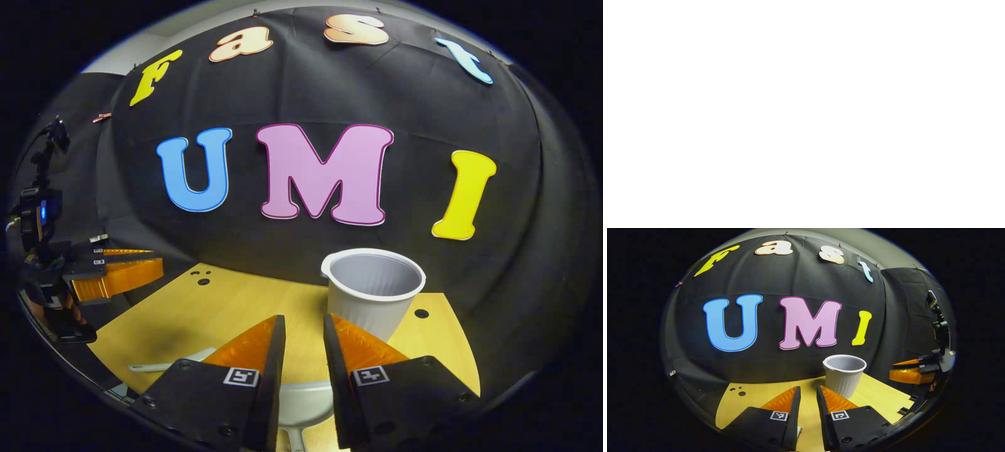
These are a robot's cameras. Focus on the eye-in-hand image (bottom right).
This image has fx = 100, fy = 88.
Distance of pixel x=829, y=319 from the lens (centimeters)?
I'd say 42 cm.
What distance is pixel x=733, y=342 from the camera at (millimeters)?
It's roughly 317 mm from the lens.
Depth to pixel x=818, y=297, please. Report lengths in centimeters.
Close to 36 cm.
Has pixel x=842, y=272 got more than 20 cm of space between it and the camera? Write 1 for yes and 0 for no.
1
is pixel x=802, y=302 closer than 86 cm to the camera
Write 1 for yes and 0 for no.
1
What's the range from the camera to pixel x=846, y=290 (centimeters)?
It's roughly 39 cm from the lens.
